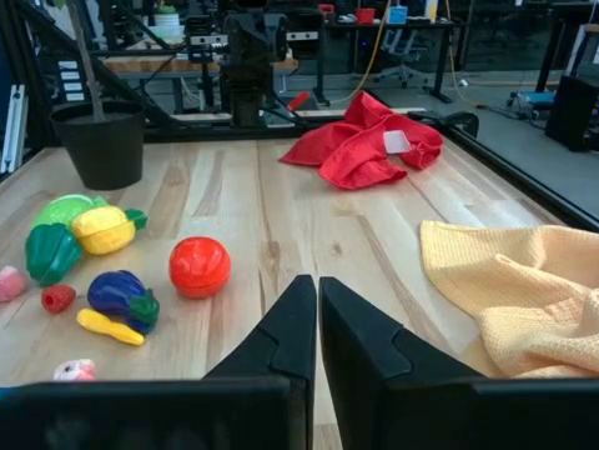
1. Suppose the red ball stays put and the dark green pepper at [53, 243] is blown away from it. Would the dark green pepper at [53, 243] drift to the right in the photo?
no
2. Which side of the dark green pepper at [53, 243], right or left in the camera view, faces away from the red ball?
left
